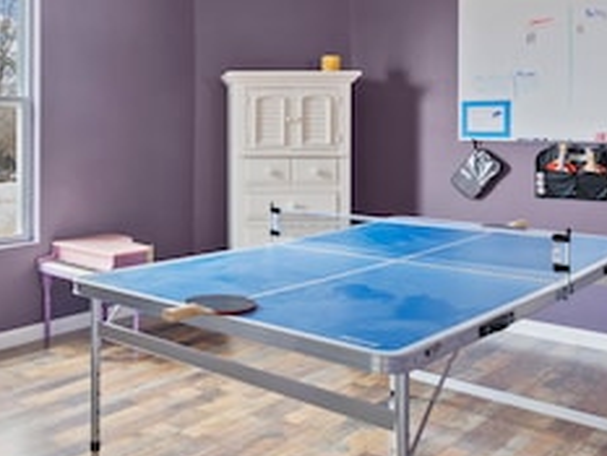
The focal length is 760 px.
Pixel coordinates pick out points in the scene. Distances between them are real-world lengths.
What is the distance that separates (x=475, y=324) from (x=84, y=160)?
3.05 meters

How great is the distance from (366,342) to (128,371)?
2374 mm

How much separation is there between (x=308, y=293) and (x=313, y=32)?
3.47 metres

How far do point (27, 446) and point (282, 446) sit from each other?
98 cm

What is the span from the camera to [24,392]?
344 cm

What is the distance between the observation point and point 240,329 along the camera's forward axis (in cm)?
185

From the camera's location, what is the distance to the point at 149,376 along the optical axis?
3760 mm

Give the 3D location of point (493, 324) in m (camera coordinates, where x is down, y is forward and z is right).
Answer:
(0.22, 2.02, 0.43)

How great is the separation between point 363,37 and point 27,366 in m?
3.12

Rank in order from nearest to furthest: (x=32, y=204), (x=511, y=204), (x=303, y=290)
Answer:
(x=303, y=290)
(x=32, y=204)
(x=511, y=204)

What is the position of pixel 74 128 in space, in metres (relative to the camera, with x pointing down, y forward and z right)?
(-0.58, 4.30, -1.36)

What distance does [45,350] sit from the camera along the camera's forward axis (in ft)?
13.4

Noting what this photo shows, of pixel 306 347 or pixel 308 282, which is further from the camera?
pixel 308 282

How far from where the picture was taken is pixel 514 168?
192 inches

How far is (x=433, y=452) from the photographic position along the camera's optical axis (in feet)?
10.5

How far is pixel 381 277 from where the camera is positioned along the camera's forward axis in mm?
2430

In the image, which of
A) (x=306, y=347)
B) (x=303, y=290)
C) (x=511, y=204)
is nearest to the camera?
(x=306, y=347)

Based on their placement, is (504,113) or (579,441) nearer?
(579,441)

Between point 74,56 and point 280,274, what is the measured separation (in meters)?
2.51

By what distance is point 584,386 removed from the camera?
4.06 m

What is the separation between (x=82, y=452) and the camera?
9.56 ft

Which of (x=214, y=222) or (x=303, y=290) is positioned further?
(x=214, y=222)

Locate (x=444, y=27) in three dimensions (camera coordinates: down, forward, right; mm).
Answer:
(-1290, 5021, 857)
